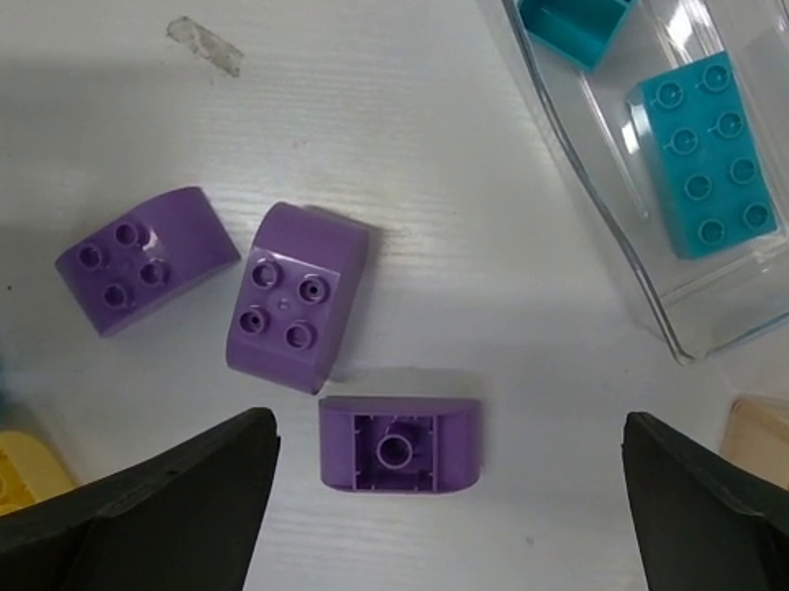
If this image were rotated 180 degrees, on which side of the purple brick at (168, 245) would the yellow lego at (7, 471) be, left or right?
Options: left | right
right
Sweeping your eyes across this photo in one direction, from which side, right or left, should you start so that the yellow lego at (7, 471) is seen before the purple brick at (168, 245)?
Options: left | right
left
